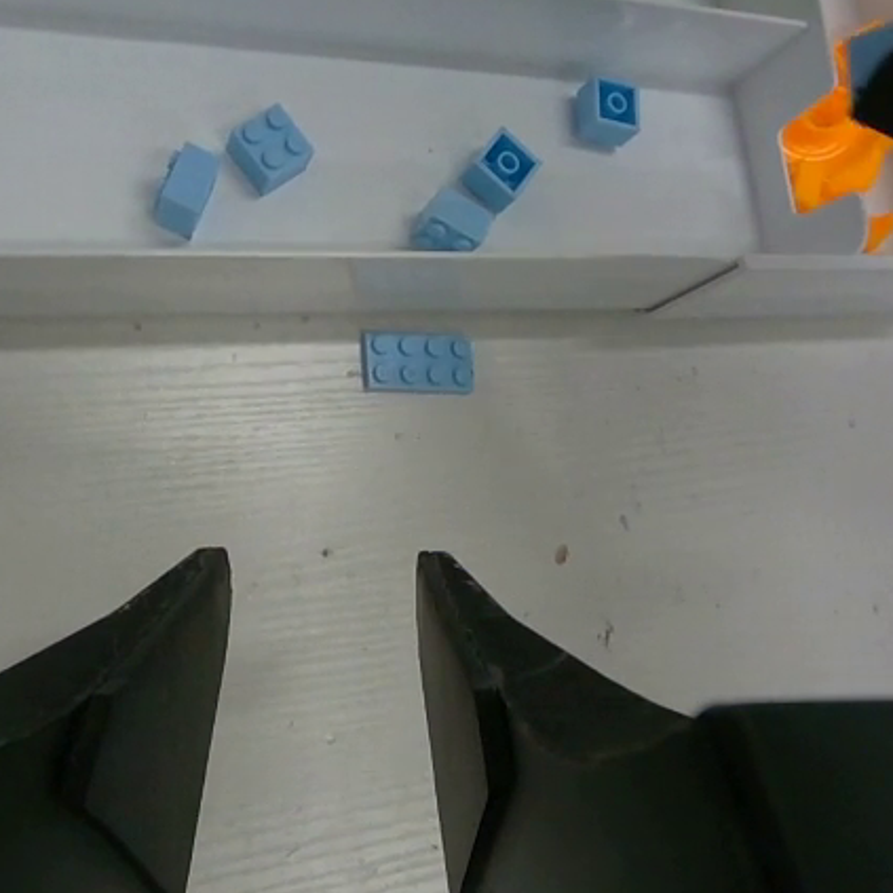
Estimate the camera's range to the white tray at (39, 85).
Around 20.2 cm.
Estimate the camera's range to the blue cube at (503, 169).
Around 22.9 cm.
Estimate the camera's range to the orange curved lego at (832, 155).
Around 27.6 cm.
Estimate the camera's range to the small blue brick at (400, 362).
Around 22.4 cm.
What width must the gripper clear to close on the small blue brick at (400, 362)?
1.6 cm, roughly.
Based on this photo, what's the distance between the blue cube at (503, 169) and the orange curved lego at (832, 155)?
My estimate is 13.0 cm.
